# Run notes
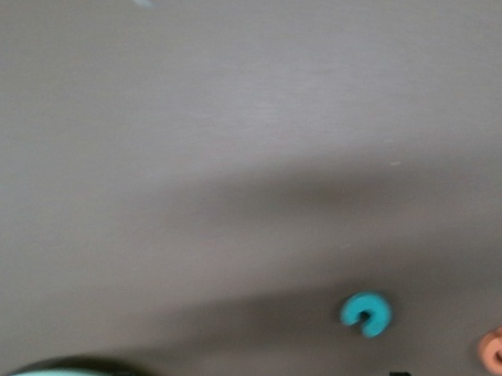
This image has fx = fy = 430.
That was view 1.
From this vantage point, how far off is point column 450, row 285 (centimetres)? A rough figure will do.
23

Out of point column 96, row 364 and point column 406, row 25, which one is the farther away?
point column 96, row 364

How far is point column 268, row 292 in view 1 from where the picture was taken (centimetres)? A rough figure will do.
24

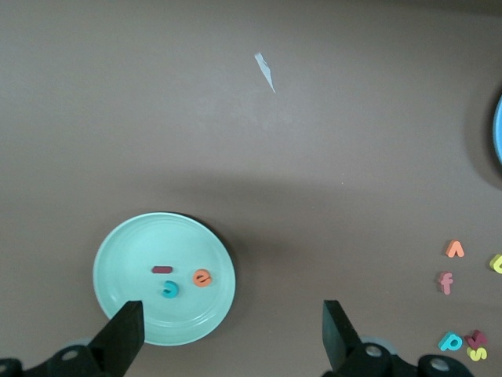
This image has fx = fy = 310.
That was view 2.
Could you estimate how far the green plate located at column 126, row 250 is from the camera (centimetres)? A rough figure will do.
43

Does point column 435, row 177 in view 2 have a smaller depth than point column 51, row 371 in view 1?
No.

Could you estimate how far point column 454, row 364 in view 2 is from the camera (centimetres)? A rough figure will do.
9

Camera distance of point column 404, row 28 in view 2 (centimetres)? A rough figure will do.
39

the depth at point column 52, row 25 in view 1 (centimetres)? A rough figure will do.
24

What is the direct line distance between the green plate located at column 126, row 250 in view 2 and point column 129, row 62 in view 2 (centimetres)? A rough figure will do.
26

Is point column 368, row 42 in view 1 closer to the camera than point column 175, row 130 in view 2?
Yes.

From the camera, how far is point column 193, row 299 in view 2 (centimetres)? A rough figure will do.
44

